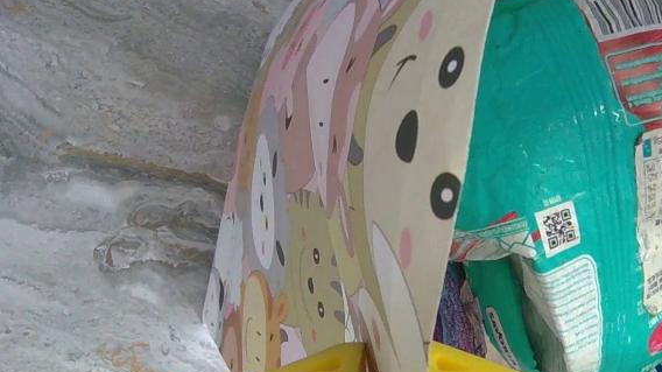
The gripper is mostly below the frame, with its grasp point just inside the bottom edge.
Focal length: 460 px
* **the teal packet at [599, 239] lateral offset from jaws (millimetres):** right: 58
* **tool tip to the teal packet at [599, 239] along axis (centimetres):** 3.8
